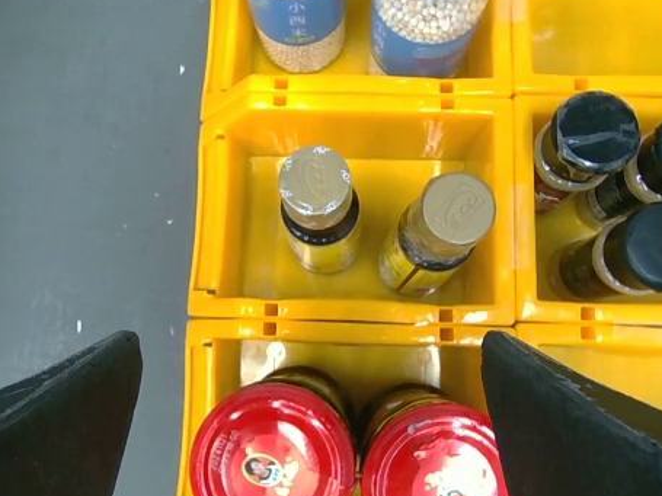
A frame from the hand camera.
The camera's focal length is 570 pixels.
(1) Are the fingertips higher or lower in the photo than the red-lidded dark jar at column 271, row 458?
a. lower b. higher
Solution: b
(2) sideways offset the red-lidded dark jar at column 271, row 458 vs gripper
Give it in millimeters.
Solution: left by 17 millimeters
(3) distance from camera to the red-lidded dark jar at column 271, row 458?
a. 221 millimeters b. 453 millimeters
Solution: a
